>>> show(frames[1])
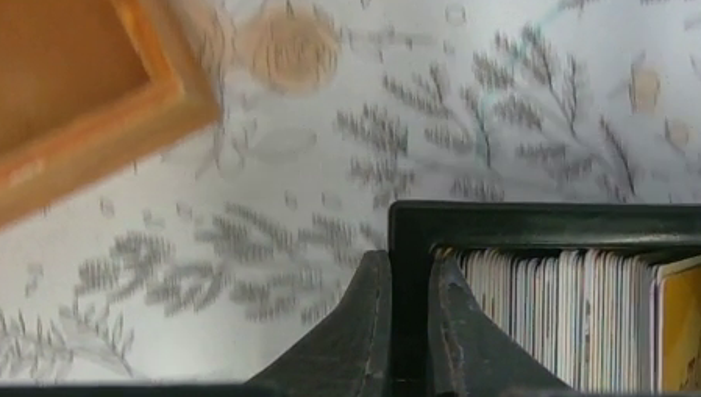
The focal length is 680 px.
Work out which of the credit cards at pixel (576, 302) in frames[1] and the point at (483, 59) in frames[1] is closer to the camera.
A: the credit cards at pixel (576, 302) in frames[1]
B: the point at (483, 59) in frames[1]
A: the credit cards at pixel (576, 302) in frames[1]
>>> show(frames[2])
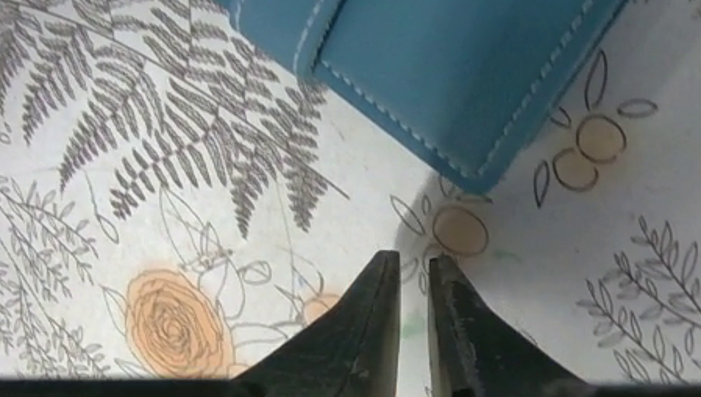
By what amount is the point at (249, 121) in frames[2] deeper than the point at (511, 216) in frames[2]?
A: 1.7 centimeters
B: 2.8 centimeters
B: 2.8 centimeters
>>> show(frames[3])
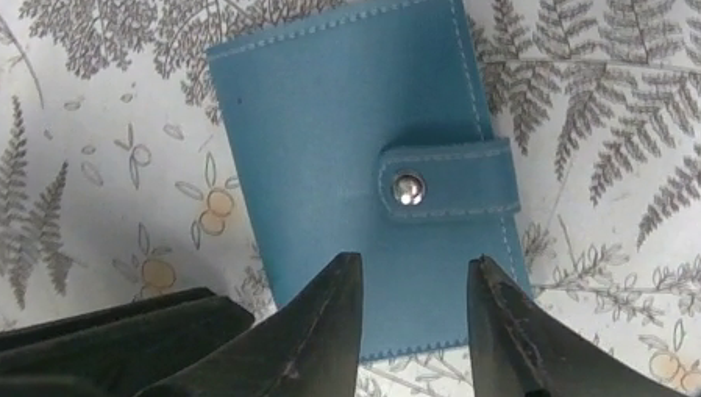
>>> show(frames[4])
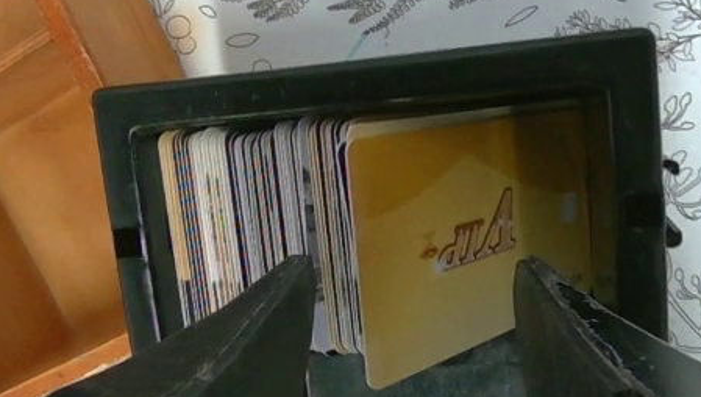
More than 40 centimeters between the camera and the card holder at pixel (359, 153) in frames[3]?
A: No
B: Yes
A: No
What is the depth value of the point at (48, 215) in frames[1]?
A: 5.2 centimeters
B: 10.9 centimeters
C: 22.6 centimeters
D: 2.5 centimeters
C: 22.6 centimeters
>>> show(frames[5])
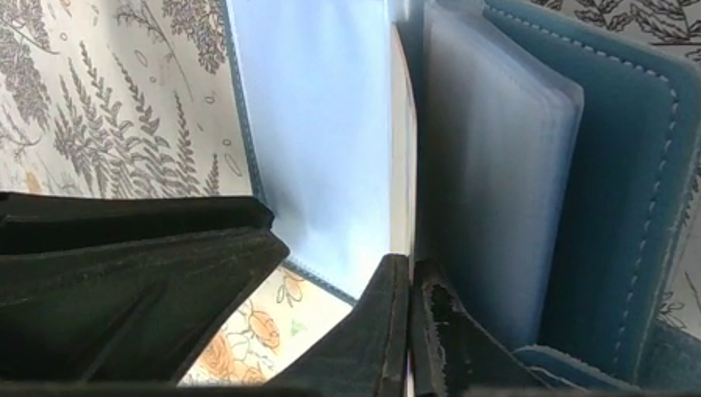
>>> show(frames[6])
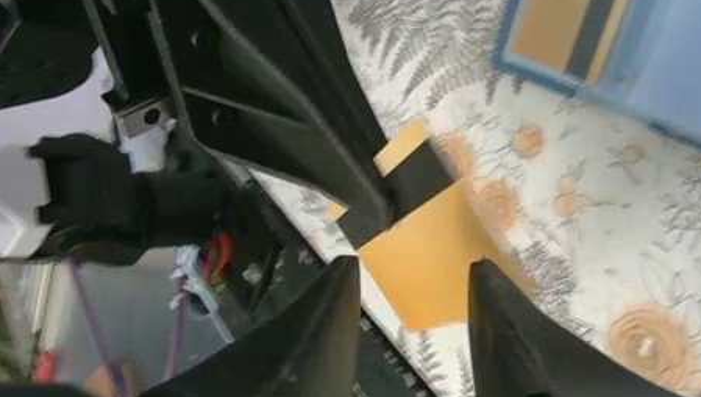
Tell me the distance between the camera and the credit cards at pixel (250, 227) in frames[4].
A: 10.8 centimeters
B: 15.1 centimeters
B: 15.1 centimeters
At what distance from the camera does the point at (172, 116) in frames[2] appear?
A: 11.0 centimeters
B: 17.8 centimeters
B: 17.8 centimeters
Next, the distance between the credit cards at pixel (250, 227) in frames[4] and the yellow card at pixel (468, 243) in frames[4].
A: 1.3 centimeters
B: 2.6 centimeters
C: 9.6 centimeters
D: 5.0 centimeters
D: 5.0 centimeters
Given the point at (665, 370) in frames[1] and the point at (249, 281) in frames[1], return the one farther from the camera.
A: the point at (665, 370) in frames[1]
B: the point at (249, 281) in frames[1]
B: the point at (249, 281) in frames[1]
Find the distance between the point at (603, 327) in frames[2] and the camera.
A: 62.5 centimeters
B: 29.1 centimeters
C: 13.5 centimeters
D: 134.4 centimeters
C: 13.5 centimeters
